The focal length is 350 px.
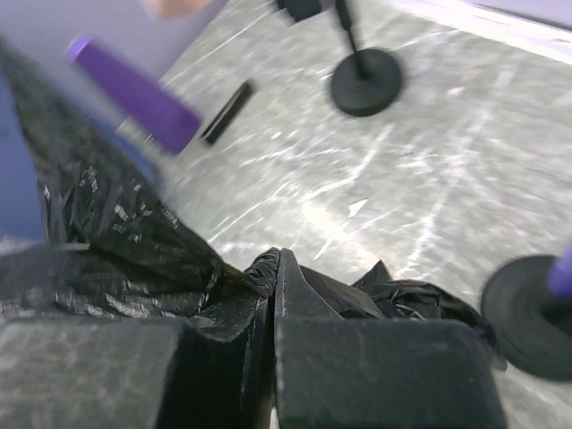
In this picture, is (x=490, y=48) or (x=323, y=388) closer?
(x=323, y=388)

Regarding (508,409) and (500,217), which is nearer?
(508,409)

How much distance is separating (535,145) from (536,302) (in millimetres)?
178

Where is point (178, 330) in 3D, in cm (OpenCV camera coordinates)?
(-1.1, 1.1, 3.4)

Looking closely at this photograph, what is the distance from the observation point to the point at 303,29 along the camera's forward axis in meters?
0.596

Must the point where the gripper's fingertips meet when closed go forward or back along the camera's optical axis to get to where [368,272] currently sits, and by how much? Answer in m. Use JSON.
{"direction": "forward", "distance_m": 0.260}

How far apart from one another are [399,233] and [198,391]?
1.309 ft

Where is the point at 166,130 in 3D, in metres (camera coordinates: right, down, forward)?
(-0.206, -0.134, 0.574)

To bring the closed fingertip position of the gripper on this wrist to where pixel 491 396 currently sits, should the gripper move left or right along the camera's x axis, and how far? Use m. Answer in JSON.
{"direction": "right", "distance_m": 0.022}

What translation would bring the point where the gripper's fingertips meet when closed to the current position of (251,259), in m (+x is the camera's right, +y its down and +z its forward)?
(-0.051, 0.046, 0.330)

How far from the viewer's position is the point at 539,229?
362 mm

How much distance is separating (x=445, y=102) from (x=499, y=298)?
0.825 ft

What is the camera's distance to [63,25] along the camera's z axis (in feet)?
1.912

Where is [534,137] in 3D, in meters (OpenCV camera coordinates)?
(0.274, -0.086, 0.395)

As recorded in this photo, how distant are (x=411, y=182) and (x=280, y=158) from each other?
0.191m

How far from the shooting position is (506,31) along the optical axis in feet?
1.486

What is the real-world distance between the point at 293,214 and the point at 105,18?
50.1 cm

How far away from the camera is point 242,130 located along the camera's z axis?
1.862ft

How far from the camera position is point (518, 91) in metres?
0.419

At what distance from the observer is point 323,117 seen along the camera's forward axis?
515mm

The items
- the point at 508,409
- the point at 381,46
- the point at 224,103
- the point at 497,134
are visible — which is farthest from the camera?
the point at 224,103

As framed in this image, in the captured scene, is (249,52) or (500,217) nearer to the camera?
(500,217)

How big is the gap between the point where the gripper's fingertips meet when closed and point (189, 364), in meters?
0.113

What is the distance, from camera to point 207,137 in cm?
57.5

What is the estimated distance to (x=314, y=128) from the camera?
1.689 feet

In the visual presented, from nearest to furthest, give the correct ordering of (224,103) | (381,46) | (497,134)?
(497,134), (381,46), (224,103)

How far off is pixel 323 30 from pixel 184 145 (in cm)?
30.2
